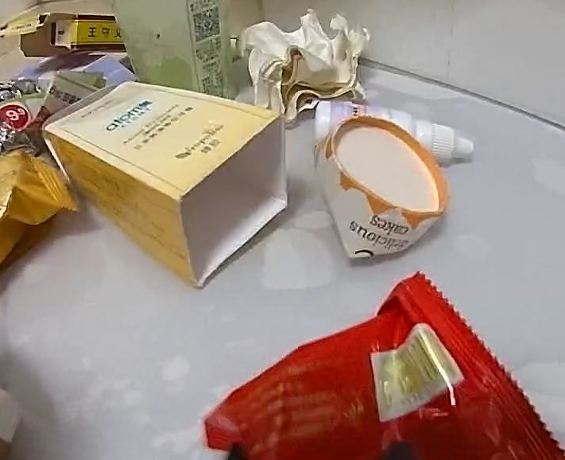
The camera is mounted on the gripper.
Is a red snack wrapper visible? Answer in JSON.
=> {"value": true}
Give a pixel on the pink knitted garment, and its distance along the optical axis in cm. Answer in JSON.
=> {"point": null, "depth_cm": null}
the depth at the dropper bottle, in cm? Answer in JSON.
=> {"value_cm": 21.0}
